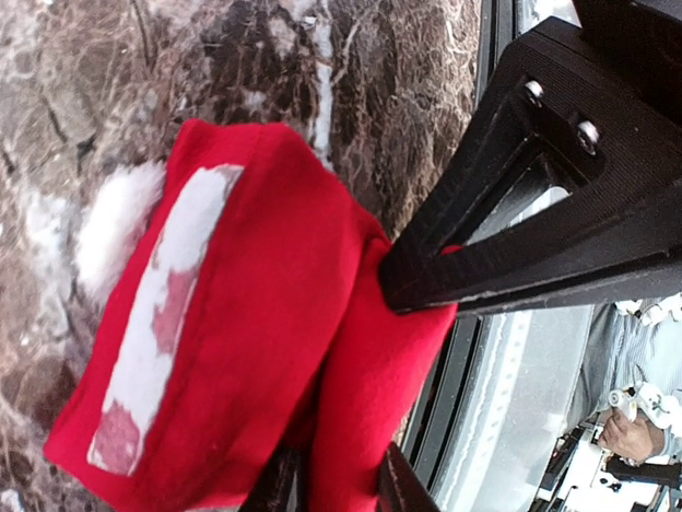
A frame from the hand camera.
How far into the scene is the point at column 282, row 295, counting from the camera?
About 0.073 m.
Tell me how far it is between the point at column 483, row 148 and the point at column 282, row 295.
About 0.059 m.
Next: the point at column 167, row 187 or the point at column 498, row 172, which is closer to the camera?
The point at column 167, row 187.
